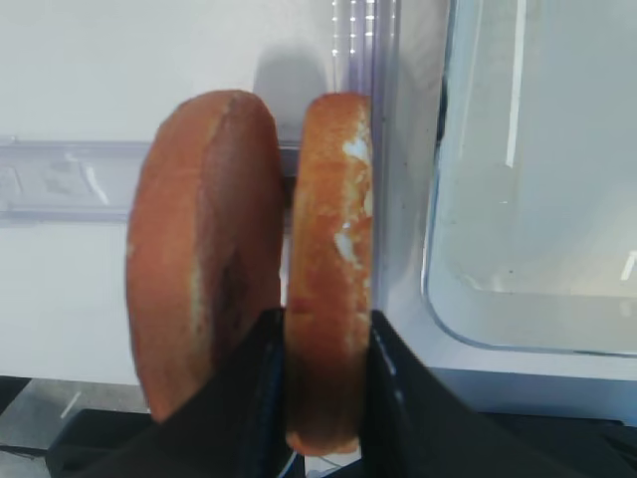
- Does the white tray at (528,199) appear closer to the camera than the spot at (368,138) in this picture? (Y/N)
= N
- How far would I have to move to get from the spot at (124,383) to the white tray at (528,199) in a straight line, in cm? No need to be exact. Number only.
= 21
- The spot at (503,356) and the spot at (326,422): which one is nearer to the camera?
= spot at (326,422)
